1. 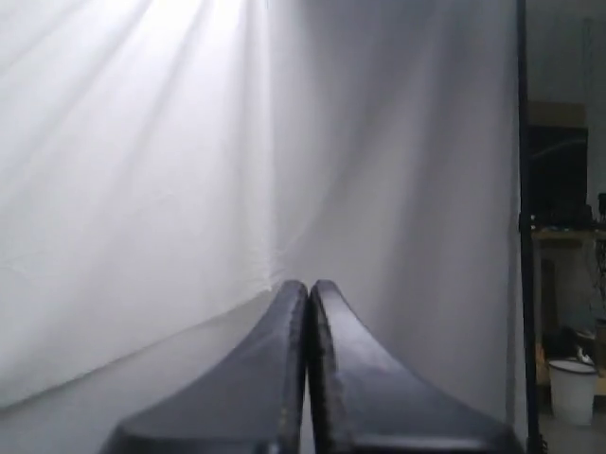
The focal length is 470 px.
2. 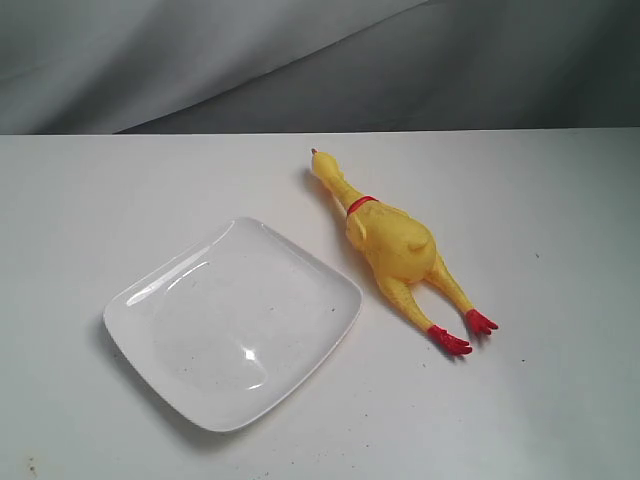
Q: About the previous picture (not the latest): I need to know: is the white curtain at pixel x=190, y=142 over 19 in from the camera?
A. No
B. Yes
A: B.
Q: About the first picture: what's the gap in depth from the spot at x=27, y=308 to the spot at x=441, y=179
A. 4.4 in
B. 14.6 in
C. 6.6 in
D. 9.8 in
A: C.
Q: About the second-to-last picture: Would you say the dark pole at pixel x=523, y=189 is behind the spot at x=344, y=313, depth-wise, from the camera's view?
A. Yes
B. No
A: A.
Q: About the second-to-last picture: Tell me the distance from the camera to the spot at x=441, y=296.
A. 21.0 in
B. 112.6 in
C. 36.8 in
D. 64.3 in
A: C.
